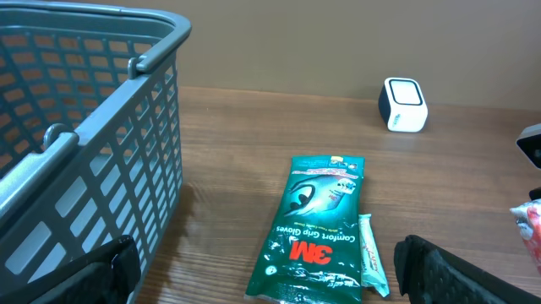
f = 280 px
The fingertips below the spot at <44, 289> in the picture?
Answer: No
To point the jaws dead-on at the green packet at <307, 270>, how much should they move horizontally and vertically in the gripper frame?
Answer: 4.6 centimeters right, then 21.9 centimeters down
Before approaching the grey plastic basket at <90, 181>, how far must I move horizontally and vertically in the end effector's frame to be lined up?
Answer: 13.0 centimeters left, then 3.3 centimeters down
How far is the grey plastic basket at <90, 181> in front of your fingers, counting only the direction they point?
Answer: About 9.6 centimeters
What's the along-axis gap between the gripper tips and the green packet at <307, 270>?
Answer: About 17.9 centimeters
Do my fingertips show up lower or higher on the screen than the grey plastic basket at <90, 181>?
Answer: Lower
